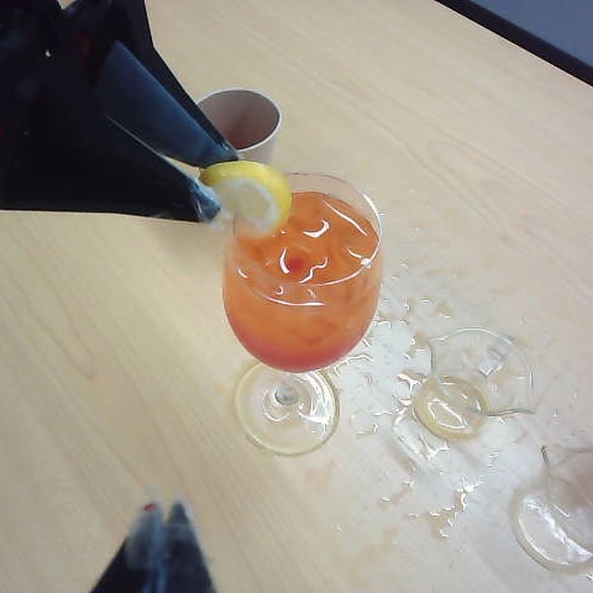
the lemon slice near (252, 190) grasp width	2.7 centimetres
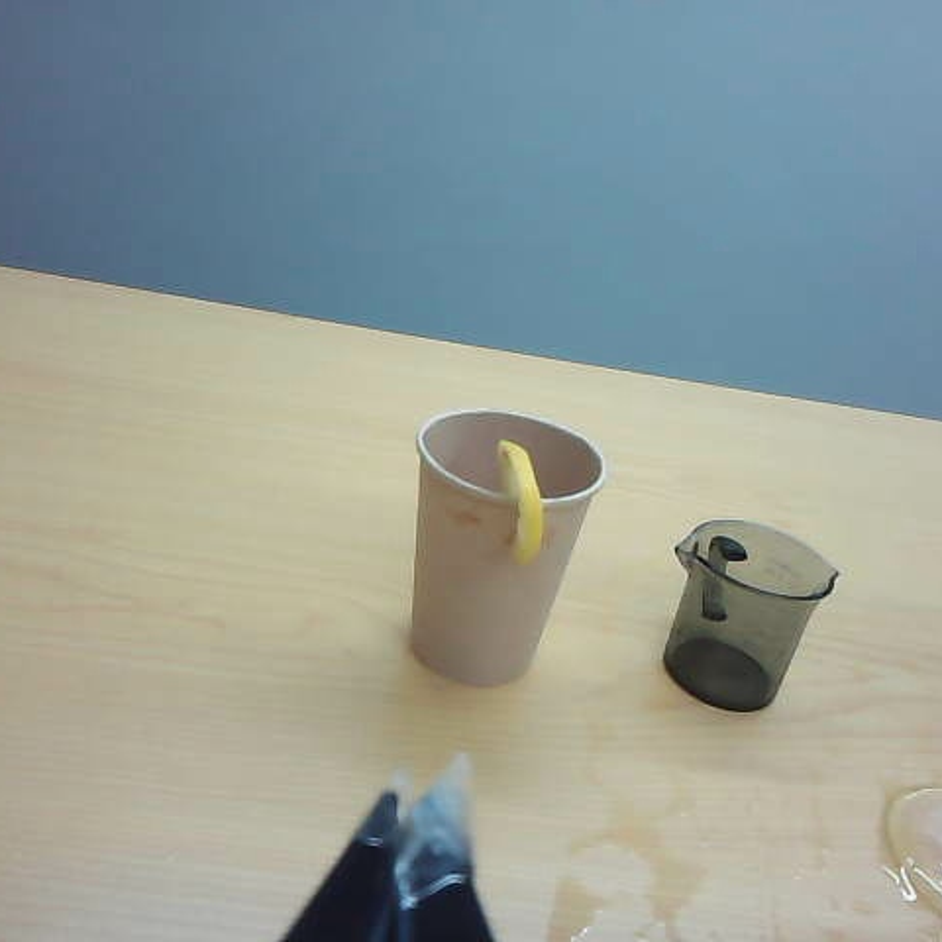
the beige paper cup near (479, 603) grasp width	6.0 centimetres
